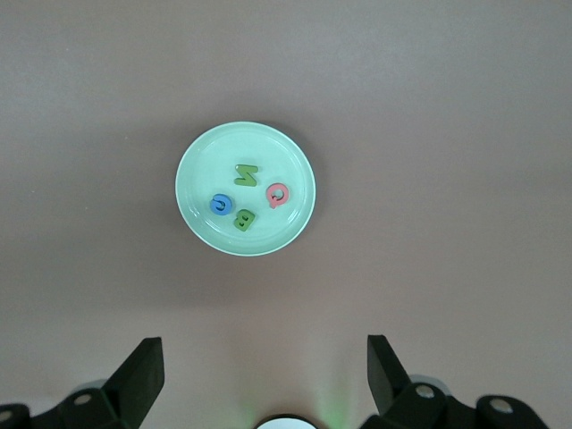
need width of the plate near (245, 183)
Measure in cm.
19.8

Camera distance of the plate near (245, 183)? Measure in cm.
50.5

